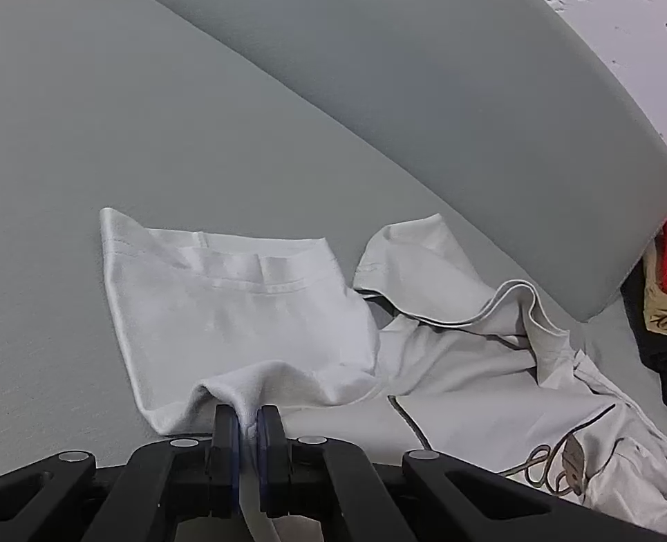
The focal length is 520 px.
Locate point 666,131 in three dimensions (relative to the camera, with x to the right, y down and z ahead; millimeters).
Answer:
(512, -215, 645)

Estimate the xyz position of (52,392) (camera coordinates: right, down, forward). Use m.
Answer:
(-0.103, 0.044, 0.166)

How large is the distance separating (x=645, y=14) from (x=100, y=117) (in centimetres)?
70.6

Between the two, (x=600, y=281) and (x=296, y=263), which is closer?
(x=296, y=263)

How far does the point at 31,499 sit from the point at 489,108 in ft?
1.822

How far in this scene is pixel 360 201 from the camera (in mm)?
415

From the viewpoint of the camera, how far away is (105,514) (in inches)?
2.66

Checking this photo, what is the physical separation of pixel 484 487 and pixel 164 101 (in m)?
0.336

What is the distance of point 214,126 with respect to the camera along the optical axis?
358 millimetres

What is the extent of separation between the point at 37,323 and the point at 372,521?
16.5 cm

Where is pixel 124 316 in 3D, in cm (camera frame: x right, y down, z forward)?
(-8.8, 1.9, 20.5)

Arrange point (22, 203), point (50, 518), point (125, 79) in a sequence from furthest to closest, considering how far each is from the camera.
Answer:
point (125, 79)
point (22, 203)
point (50, 518)

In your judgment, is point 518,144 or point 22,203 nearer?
point 22,203

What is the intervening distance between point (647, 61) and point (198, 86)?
624 millimetres

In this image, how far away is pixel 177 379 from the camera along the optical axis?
0.198 meters

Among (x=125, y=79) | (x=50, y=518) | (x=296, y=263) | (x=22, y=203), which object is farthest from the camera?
(x=125, y=79)

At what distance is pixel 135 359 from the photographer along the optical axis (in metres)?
0.196

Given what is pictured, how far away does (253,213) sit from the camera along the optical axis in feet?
1.048

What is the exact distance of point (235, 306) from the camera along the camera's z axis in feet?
0.776

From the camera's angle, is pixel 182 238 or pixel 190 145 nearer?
pixel 182 238

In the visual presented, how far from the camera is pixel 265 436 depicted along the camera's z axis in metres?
0.116

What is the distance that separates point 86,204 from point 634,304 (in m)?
0.628

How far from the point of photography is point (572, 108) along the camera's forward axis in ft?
1.760
